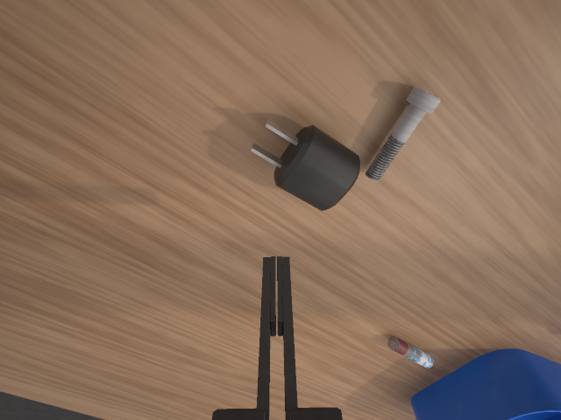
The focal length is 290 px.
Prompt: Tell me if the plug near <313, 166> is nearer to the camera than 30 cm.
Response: yes

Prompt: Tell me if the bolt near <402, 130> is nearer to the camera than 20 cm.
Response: yes

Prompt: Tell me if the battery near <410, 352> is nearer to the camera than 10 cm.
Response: no

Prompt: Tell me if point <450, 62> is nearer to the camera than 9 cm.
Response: no

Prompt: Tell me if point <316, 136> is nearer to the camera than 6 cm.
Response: no

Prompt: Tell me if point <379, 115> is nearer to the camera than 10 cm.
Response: no

